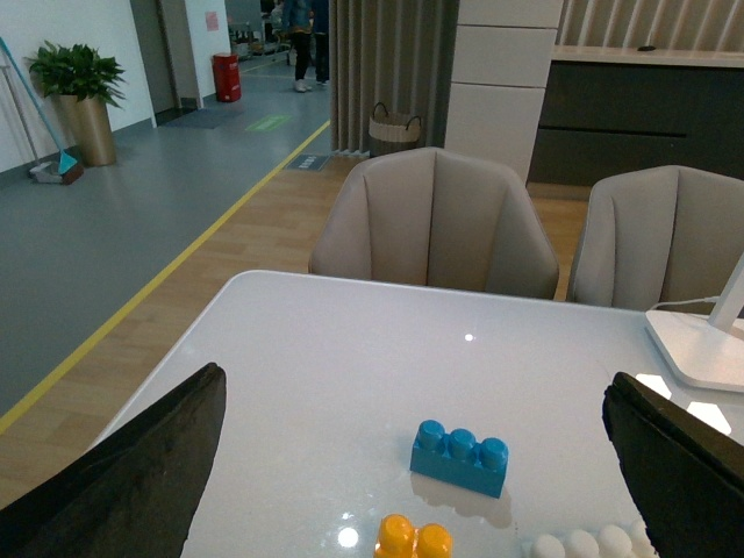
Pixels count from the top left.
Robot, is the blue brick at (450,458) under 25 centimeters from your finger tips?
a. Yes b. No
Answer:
b. No
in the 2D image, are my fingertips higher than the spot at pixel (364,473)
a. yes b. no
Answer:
a. yes
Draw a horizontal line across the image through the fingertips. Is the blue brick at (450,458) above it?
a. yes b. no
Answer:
b. no
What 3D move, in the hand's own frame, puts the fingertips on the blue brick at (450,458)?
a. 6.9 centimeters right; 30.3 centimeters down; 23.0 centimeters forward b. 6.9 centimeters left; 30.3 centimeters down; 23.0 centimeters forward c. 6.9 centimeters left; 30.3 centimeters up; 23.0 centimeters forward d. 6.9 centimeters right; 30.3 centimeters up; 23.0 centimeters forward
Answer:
a. 6.9 centimeters right; 30.3 centimeters down; 23.0 centimeters forward
